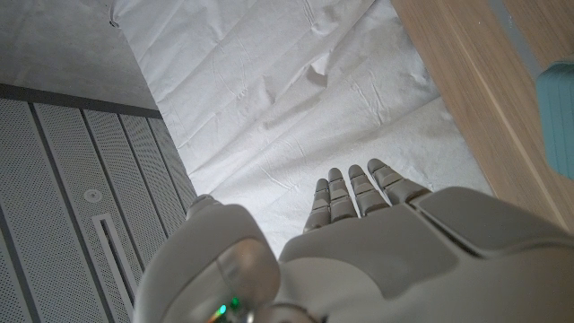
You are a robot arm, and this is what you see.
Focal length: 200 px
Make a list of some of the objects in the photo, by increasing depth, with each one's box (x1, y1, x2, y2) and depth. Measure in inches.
1. white sheet: [113, 0, 491, 254], 27.7 in
2. gray perforated metal panel: [35, 104, 142, 322], 43.2 in
3. gray perforated metal panel: [84, 110, 166, 266], 49.1 in
4. gray perforated metal panel: [120, 115, 186, 235], 56.4 in
5. gray perforated metal panel: [148, 118, 196, 212], 63.5 in

